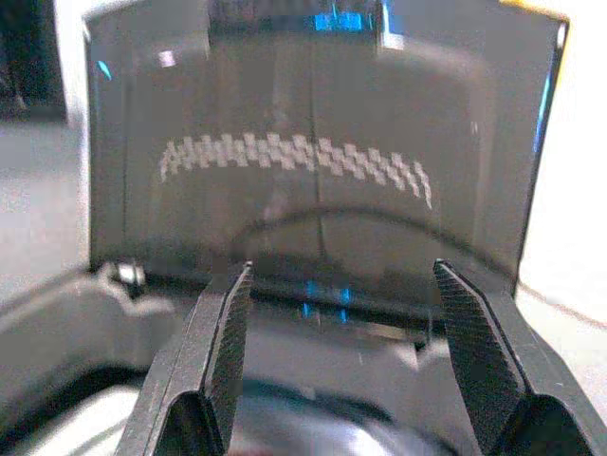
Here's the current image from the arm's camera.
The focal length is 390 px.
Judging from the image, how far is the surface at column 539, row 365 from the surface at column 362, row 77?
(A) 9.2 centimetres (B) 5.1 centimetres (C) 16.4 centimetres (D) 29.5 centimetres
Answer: (D) 29.5 centimetres
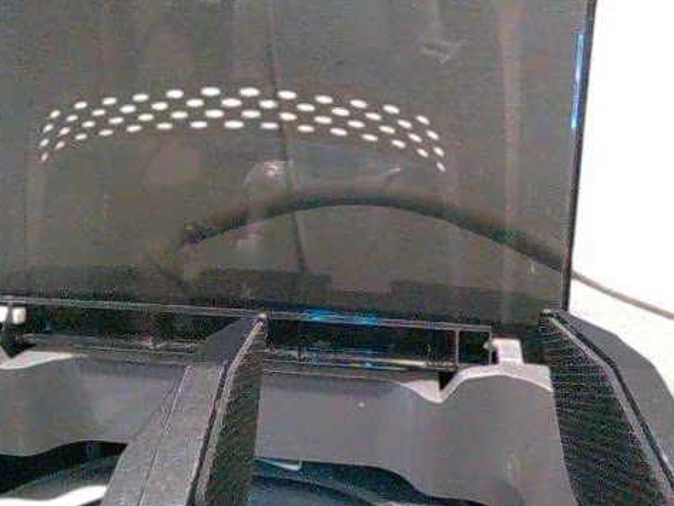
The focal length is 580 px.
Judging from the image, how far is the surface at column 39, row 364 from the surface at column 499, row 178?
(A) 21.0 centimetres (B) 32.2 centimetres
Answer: (B) 32.2 centimetres
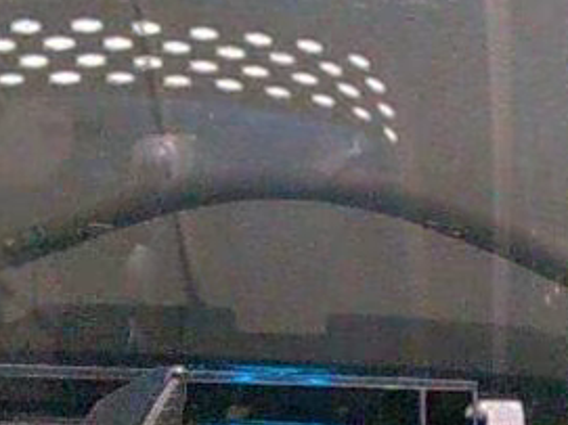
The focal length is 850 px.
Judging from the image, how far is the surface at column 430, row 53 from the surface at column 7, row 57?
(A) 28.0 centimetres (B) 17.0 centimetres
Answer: (B) 17.0 centimetres
